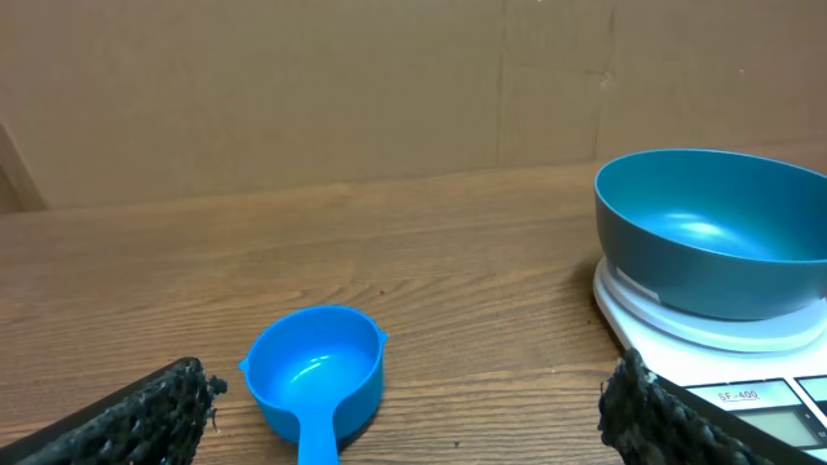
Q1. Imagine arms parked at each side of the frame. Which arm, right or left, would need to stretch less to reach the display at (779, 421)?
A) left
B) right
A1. B)

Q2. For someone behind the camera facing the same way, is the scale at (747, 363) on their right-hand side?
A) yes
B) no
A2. A)

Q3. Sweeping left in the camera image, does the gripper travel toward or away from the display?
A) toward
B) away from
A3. B)

